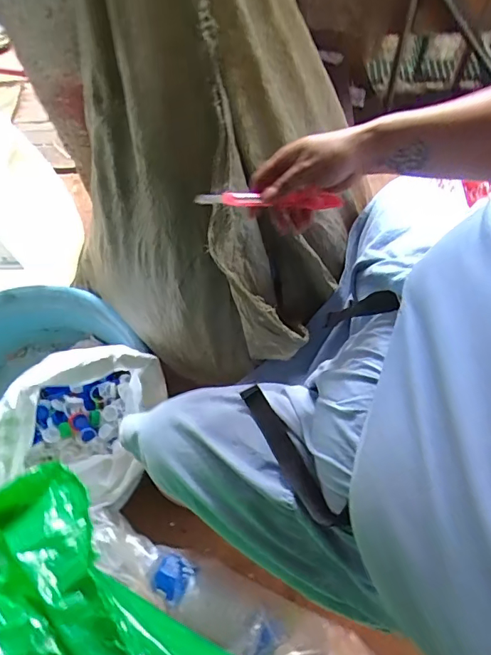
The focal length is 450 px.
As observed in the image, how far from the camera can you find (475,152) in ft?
1.44

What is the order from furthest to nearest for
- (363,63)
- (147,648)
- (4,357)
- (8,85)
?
(363,63)
(8,85)
(4,357)
(147,648)

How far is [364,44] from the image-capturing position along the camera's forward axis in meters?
2.11

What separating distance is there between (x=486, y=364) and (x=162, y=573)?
22.61 inches

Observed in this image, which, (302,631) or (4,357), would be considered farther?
(4,357)

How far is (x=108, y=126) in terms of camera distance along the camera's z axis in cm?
63.6

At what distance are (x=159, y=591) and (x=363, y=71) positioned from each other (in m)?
2.39

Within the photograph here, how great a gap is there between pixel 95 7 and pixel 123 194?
0.25m

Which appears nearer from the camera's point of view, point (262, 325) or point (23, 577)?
point (23, 577)

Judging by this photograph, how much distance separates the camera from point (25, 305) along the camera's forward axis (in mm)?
1037

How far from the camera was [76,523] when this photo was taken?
1.184 ft

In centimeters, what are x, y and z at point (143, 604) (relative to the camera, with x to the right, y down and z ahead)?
(-12.3, 33.3, 54.5)

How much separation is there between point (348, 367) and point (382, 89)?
7.837ft

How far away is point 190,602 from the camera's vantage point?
24.59 inches

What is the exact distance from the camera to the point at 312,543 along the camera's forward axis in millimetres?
457

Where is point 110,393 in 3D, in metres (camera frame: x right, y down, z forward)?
(-0.285, 0.139, 0.960)

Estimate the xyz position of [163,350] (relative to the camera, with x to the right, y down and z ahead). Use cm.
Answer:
(-16.2, 4.5, 89.3)

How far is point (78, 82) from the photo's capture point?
35.15 inches

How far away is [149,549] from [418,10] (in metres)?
2.25

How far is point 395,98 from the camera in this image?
2.43 metres

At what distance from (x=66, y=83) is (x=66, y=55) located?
69 millimetres

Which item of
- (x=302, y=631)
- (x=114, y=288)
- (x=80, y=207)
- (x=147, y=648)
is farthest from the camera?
(x=80, y=207)

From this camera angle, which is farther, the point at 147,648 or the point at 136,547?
the point at 136,547
